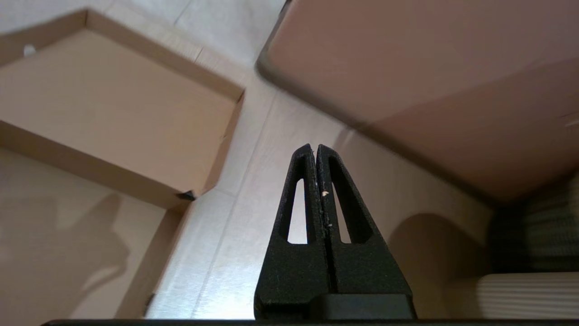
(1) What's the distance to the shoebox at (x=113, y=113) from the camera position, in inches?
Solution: 19.1
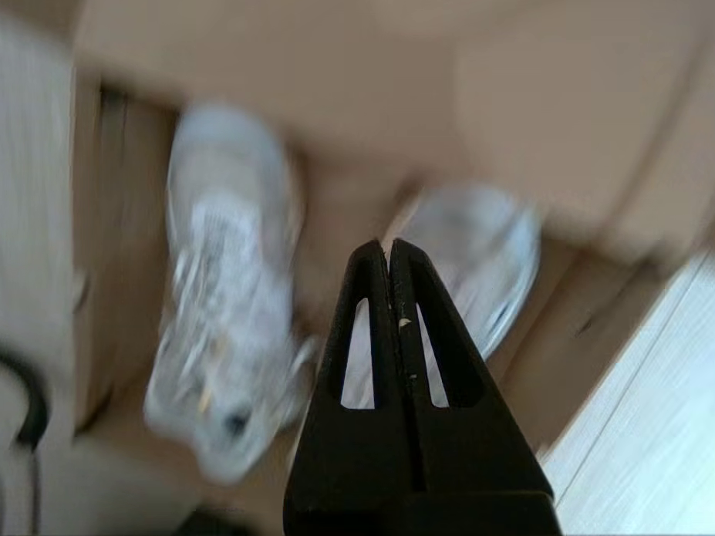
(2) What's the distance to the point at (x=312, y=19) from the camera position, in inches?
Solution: 9.6
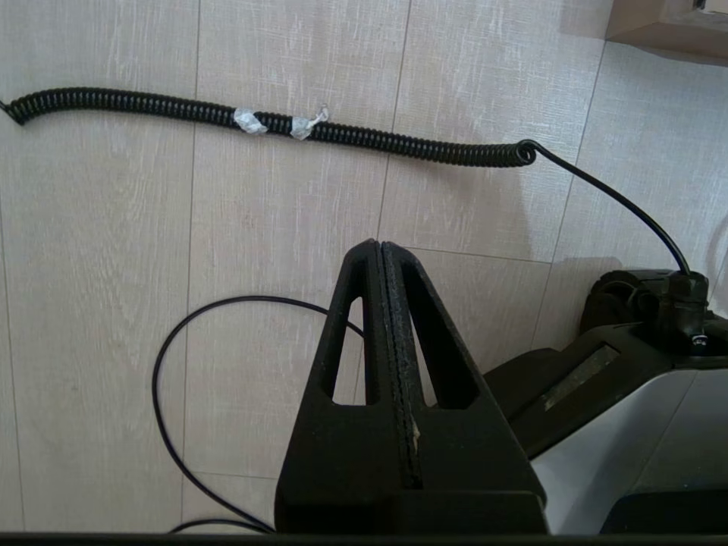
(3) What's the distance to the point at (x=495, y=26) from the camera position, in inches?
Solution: 20.0
